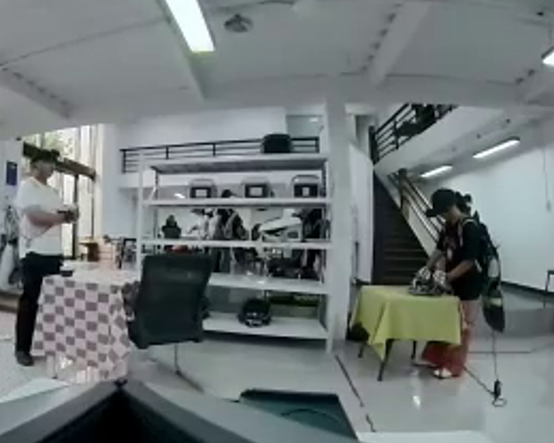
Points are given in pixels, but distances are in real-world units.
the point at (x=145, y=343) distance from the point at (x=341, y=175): 2.64 m
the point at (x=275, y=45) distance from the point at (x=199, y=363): 2.97 m
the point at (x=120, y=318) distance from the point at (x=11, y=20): 2.61 m
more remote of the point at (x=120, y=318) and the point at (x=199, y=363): the point at (x=199, y=363)
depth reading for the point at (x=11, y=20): 1.78 m
